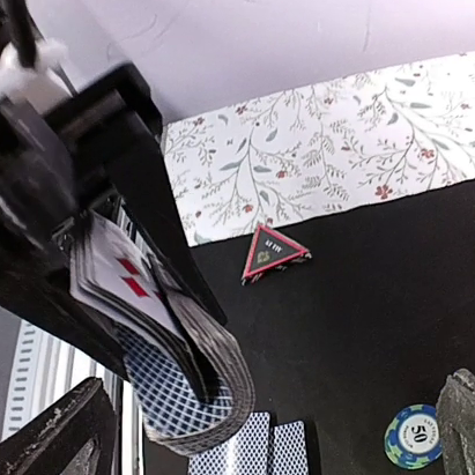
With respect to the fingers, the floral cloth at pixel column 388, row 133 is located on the right.
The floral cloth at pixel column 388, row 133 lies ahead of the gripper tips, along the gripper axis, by 37.5 cm.
